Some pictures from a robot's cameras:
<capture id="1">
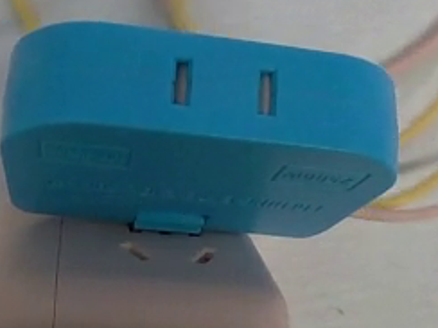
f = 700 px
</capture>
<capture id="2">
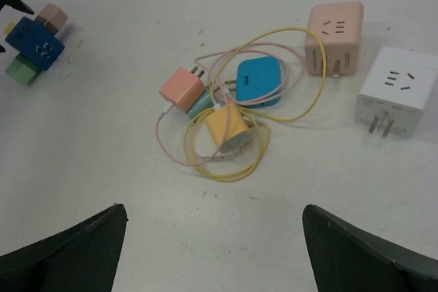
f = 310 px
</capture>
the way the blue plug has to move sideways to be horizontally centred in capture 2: right.
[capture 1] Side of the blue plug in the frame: left.
